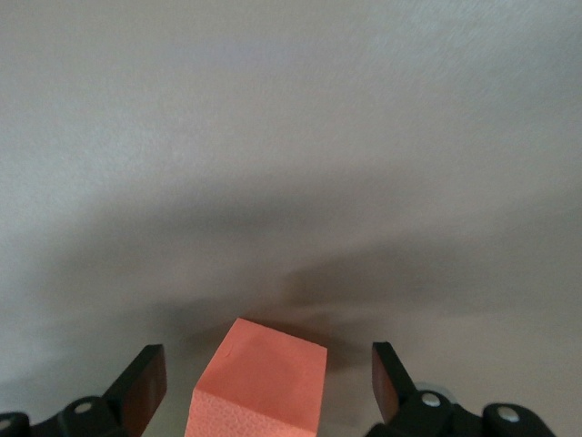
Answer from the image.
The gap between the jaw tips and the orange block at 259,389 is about 2 centimetres.
